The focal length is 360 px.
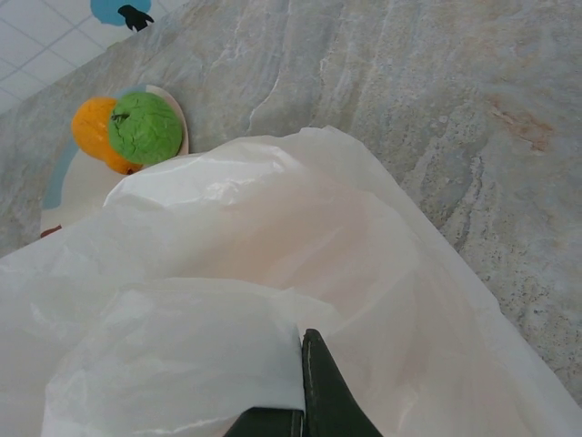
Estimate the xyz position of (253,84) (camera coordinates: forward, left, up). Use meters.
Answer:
(0.361, 0.042, 0.137)

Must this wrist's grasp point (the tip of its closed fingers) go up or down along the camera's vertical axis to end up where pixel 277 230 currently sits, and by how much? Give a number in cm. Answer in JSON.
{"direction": "up", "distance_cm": 2.8}

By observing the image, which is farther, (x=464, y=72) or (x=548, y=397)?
(x=464, y=72)

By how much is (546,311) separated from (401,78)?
0.640 ft

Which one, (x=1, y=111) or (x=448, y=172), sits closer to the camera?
(x=448, y=172)

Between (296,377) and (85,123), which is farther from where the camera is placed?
(85,123)

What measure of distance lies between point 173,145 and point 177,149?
0.045 feet

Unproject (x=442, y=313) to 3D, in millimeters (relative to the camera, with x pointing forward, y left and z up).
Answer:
(194, -81, -52)

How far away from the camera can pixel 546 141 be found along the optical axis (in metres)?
0.226

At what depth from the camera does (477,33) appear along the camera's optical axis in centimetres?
26.6

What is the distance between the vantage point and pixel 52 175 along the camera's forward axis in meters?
0.489

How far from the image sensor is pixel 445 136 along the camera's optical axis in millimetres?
257

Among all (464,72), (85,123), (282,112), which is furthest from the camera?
(85,123)

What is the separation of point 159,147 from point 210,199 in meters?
0.161

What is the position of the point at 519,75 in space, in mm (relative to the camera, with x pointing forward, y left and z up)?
(244, -156, 100)

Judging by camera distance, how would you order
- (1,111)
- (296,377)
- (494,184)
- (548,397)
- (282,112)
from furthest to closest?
(1,111), (282,112), (494,184), (548,397), (296,377)

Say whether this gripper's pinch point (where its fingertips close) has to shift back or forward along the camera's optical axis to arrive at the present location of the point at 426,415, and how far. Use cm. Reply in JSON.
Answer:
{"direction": "forward", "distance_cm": 8.6}

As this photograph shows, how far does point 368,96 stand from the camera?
0.295 meters

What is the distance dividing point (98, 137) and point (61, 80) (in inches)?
11.63

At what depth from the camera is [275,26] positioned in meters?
0.370

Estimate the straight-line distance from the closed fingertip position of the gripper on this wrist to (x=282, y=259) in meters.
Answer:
0.123

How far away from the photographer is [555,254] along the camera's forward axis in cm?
20.8

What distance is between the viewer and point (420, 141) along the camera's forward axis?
0.264m

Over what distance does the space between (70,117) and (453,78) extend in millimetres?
517

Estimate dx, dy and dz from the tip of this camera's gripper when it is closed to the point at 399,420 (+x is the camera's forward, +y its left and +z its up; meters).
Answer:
(0.084, -0.051, -0.067)

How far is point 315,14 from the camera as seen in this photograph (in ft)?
1.144
